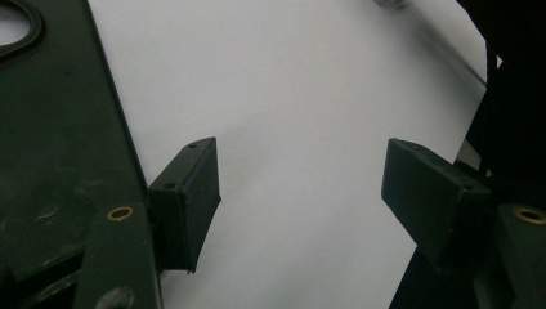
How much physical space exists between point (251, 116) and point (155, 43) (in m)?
0.07

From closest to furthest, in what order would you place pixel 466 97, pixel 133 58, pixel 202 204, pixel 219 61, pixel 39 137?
1. pixel 202 204
2. pixel 39 137
3. pixel 133 58
4. pixel 219 61
5. pixel 466 97

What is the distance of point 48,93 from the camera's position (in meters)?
0.12

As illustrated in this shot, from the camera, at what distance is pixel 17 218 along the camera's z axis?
0.336 ft

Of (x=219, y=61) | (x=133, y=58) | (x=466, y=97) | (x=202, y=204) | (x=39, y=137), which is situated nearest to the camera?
(x=202, y=204)

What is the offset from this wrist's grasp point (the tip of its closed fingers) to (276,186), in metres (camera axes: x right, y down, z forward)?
(-0.008, 0.013, 0.057)

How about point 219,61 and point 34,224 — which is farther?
point 219,61

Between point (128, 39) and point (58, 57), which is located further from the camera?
point (128, 39)

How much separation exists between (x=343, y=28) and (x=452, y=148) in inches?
6.32

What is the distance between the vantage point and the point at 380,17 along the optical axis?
0.32 m

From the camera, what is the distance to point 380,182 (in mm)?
210

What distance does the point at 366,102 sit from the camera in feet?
0.79

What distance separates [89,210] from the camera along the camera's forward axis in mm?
113

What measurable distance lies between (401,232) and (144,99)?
19.0 cm

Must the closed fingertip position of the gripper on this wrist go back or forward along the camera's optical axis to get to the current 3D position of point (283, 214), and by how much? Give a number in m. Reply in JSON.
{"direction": "forward", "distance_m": 0.051}

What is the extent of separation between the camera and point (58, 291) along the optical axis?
9.8 cm

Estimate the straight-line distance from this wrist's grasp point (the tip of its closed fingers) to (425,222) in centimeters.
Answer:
4.8

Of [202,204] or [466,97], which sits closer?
[202,204]

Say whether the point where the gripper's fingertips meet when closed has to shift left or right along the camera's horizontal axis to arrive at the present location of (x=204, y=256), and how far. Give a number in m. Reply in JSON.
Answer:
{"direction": "left", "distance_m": 0.044}

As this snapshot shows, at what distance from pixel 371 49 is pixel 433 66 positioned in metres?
0.10

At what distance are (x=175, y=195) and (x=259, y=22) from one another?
19.3 cm

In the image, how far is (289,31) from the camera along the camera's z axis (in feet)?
0.77

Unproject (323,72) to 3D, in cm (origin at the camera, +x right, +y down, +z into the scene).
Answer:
(4.4, -6.8, 23.3)

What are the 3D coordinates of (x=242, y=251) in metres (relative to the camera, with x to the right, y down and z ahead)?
(-0.015, 0.051, 0.145)

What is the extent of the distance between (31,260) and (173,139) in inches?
3.05

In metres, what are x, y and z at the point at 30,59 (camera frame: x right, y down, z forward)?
(-0.110, -0.043, 0.126)

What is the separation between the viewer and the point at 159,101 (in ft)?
0.52
